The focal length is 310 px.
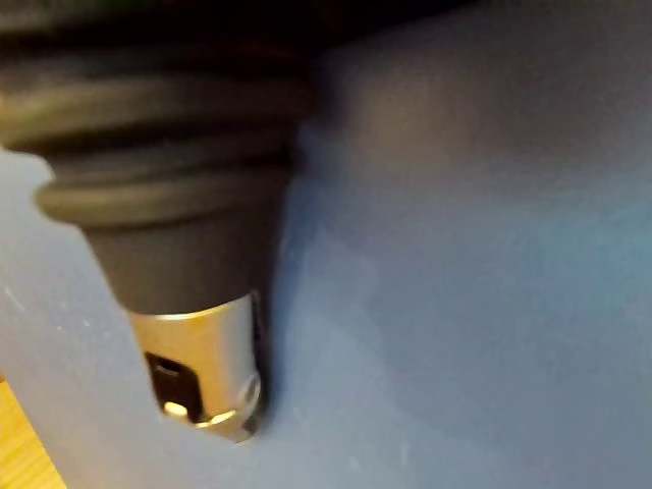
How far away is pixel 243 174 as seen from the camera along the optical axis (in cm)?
7.6

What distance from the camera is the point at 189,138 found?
0.066 m

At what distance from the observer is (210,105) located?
0.064m

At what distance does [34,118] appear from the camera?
6.2cm

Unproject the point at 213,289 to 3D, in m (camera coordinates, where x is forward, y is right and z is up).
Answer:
(0.087, -0.030, -0.009)

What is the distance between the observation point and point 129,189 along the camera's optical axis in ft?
0.227

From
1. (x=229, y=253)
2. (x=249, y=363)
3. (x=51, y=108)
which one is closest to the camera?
(x=51, y=108)

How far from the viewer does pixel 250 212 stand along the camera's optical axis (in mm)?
83

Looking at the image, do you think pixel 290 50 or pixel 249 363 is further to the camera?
pixel 249 363

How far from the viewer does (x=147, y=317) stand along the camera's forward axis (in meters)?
0.090

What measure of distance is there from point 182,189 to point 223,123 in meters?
0.018

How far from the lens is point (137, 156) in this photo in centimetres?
6.7

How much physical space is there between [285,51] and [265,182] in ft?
0.101

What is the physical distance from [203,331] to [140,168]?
0.049 m

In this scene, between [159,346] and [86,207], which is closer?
[86,207]

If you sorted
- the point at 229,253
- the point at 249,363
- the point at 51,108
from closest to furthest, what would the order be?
the point at 51,108
the point at 229,253
the point at 249,363

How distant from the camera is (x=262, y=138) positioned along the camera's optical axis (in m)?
0.077

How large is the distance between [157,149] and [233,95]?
20mm

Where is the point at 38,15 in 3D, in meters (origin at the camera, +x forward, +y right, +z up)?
(0.052, -0.050, 0.043)

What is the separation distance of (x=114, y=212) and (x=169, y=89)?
32 mm

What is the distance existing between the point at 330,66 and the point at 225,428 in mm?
132

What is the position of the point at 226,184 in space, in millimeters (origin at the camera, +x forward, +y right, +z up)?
(74, -22, 18)
